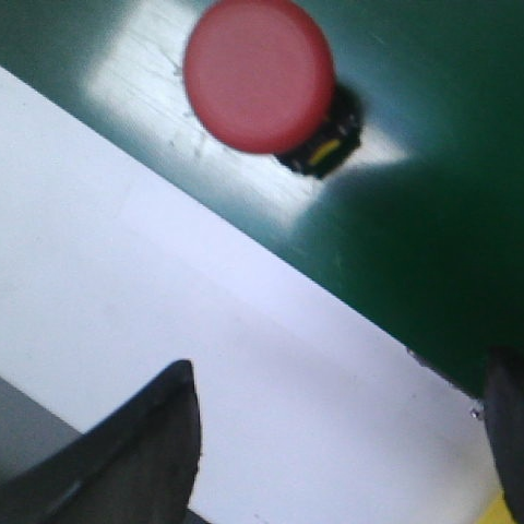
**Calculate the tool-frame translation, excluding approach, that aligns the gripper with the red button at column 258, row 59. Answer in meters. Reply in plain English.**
Aligning the claw with the red button at column 258, row 59 in the gripper's own frame takes 0.019 meters left and 0.068 meters up.

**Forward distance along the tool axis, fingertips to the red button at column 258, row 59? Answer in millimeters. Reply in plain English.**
The approach-axis offset between the TCP and the red button at column 258, row 59 is 21 millimeters.

